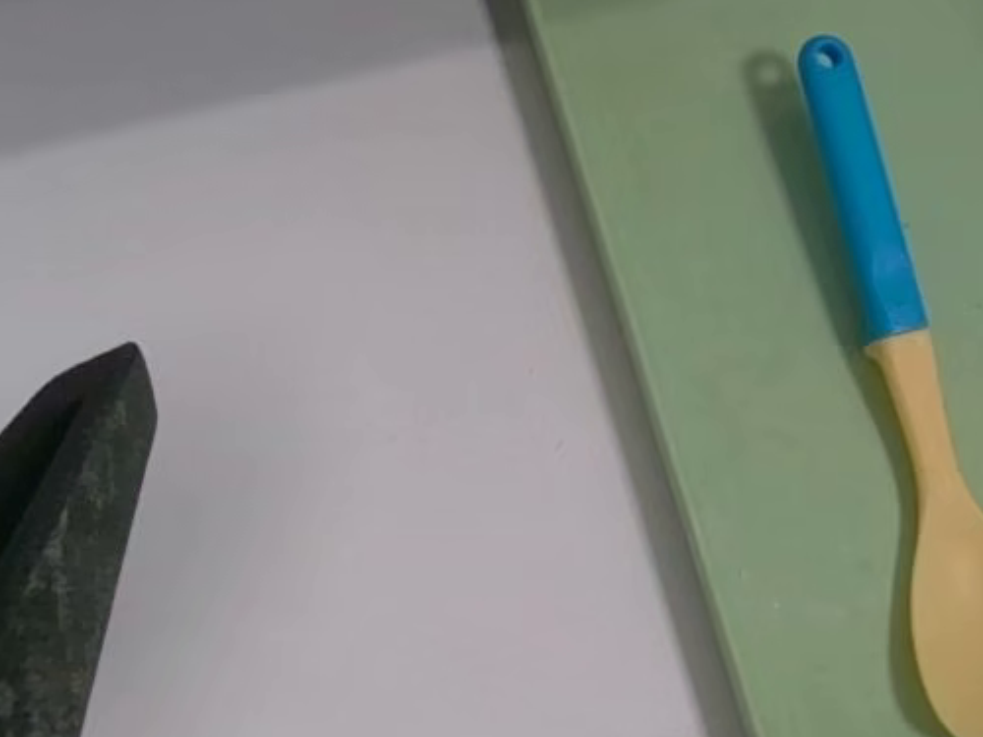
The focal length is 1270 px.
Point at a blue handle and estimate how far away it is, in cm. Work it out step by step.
Pixel: (832, 87)
Edges: (822, 35), (897, 332)
Apparent size = √((897 − 822)² + (332 − 35)²) = 306 px
True size ≈ 7.7 cm
Distance = focal length × true size / apparent size = 1270 × 7.7 / 306 = 32.0 cm
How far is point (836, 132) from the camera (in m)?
0.31
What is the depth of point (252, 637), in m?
0.29
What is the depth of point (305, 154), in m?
0.31
